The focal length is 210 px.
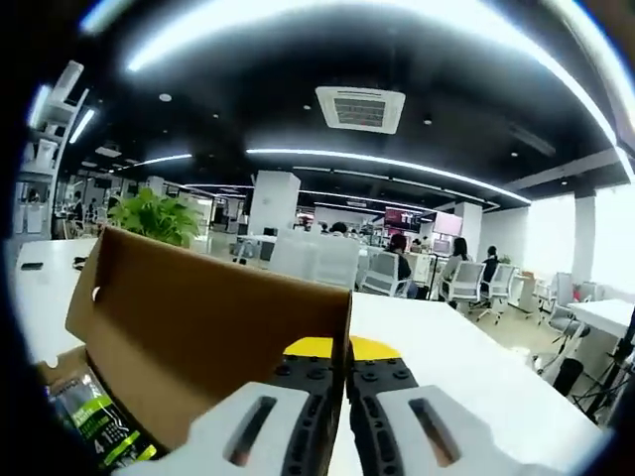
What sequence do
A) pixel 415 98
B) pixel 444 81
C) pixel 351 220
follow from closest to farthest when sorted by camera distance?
pixel 444 81
pixel 415 98
pixel 351 220

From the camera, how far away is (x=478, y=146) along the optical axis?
2429mm

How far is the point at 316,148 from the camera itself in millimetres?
3586

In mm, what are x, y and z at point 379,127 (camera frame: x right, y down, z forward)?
(600, -1505, 2403)

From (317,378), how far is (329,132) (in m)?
3.420

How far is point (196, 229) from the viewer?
1.925 feet

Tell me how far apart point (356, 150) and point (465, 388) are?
3.762 metres

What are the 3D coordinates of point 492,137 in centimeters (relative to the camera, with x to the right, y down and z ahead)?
(229.0, -150.8, 206.4)

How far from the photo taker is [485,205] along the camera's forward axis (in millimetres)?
4665

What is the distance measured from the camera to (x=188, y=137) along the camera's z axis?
115.62 inches

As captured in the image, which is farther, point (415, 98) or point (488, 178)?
point (488, 178)

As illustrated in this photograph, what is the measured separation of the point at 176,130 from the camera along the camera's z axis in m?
2.617

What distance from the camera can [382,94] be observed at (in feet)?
5.628

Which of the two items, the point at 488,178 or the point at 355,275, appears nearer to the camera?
the point at 355,275

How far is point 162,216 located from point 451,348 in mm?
923

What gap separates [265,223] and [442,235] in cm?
368.8

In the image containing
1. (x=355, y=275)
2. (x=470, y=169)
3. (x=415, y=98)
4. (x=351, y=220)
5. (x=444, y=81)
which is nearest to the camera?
(x=355, y=275)

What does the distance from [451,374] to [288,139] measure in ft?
12.383

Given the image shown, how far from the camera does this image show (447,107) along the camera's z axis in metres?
1.841

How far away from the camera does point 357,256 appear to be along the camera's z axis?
1.050m

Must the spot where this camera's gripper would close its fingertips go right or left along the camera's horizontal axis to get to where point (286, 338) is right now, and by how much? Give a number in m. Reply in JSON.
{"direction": "left", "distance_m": 0.041}

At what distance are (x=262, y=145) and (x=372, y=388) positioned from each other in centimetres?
417.7

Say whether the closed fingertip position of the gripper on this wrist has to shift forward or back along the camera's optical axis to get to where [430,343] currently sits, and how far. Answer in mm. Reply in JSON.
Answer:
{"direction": "forward", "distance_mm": 357}

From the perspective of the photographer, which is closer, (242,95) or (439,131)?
(242,95)

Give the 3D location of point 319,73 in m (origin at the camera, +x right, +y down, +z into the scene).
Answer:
(-0.149, -1.791, 1.684)

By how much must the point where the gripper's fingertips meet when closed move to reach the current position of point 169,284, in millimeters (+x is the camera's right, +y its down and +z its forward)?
(-152, -19, 6)

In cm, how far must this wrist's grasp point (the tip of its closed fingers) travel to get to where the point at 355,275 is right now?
90.1
